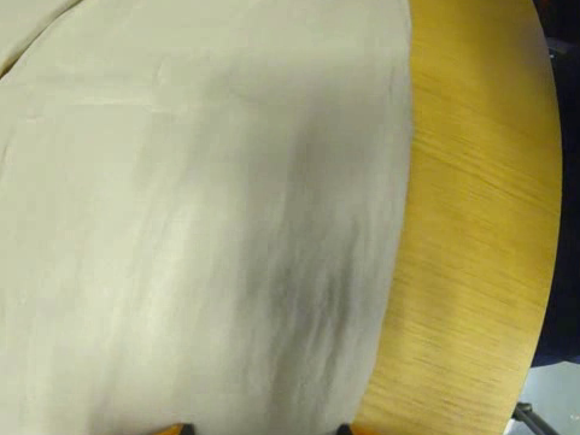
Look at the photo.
### Does point (x=168, y=234) lie beyond 0.11 metres of the camera? Write 1 for yes and 0 for no.
1

### How far does the camera sit from the wooden table at (x=473, y=197)?
0.16 metres.

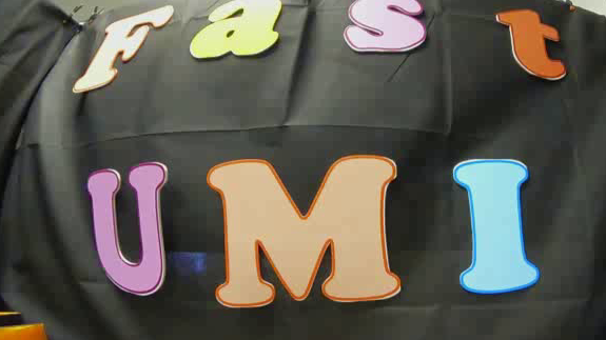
### Does point (x=265, y=322) lie beyond 0.94 metres of the camera? Write 1 for yes and 0 for no.
0

### How far does the camera sit from point (x=133, y=145)?
0.72 metres.

